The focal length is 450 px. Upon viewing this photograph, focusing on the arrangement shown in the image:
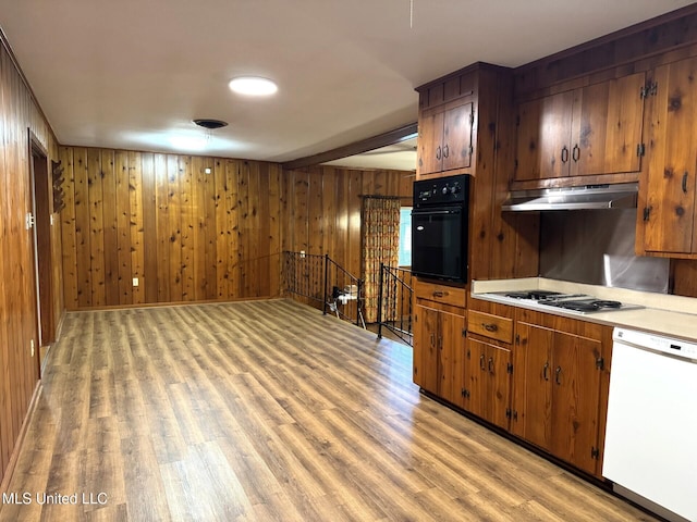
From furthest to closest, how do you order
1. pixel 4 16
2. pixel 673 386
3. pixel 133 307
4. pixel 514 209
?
1. pixel 133 307
2. pixel 514 209
3. pixel 4 16
4. pixel 673 386

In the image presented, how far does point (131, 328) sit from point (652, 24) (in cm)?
590

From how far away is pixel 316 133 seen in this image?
538 cm

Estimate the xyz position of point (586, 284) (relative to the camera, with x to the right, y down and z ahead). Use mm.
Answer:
(1603, 158, 3057)

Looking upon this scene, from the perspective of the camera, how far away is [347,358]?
4.64m

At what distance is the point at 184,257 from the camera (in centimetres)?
743

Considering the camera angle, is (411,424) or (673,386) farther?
(411,424)

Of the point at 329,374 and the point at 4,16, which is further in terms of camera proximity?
the point at 329,374

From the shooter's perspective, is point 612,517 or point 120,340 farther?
point 120,340

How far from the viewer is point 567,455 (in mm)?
2508

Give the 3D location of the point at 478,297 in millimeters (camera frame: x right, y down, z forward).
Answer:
(880, 247, 3066)

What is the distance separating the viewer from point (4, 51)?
8.96ft

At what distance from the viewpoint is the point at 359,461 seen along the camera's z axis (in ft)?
8.56

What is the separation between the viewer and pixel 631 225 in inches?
109

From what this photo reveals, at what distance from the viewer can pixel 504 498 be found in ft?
7.45

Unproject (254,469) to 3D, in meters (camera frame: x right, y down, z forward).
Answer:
(-0.52, 1.16, 2.51)

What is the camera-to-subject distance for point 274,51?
9.35 feet

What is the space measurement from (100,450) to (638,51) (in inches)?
149

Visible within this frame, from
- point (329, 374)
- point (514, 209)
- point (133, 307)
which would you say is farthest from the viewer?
point (133, 307)

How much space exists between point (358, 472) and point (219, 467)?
30.7 inches

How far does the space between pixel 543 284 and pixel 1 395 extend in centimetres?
343

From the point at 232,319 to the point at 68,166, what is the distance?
3.28m

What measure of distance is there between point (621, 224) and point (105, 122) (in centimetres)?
500
